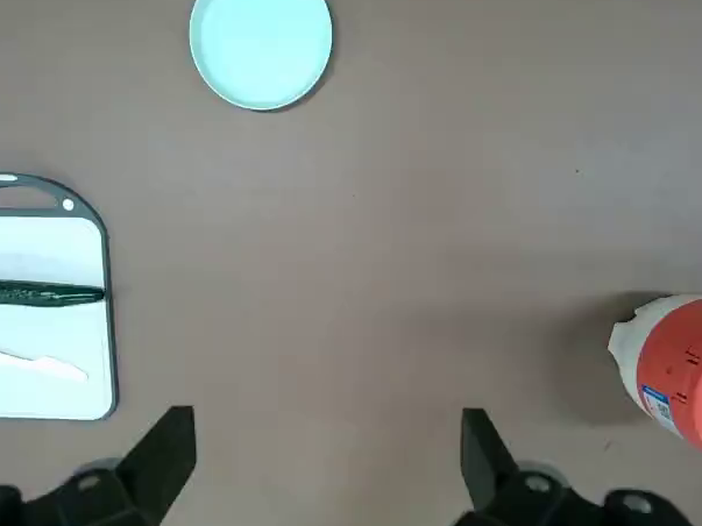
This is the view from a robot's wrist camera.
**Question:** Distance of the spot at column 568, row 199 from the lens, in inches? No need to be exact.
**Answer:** 24 in.

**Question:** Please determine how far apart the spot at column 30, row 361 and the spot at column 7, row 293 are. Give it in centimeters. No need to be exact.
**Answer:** 11 cm or so.

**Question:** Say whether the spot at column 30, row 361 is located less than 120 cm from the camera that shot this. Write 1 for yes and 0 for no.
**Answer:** 1

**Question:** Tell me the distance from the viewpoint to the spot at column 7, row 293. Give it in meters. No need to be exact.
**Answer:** About 0.64 m from the camera.

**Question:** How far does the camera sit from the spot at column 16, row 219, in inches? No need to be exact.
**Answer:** Roughly 25 in from the viewpoint.

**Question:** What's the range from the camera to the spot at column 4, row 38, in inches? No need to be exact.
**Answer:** The depth is 24 in.

